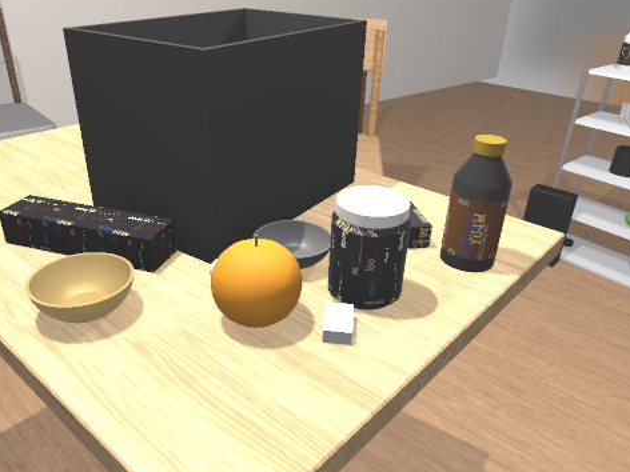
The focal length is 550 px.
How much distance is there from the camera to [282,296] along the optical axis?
456 millimetres

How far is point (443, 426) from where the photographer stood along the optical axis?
4.558 feet

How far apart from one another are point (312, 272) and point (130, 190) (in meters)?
0.228

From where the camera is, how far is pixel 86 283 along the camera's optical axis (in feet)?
1.717

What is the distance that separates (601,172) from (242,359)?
1.963m

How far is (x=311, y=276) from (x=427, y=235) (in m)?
0.150

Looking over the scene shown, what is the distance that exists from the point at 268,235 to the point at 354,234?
6.09 inches

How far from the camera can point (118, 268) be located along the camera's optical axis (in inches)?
20.55

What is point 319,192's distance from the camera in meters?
0.726

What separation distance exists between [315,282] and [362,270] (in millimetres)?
80

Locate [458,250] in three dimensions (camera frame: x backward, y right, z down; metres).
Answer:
(-0.585, 0.152, 0.015)

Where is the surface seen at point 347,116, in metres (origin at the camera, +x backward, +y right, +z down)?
(-0.732, 0.043, -0.159)

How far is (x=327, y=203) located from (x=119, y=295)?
337 mm

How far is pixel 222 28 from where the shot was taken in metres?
0.759

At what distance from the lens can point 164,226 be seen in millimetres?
571

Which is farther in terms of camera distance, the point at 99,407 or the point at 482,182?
the point at 482,182

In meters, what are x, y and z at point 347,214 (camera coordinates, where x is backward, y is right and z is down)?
(-0.481, 0.028, -0.019)

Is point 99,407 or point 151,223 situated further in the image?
point 151,223

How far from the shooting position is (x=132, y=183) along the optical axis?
1.983 feet

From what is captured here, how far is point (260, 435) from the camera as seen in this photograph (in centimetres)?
38.0
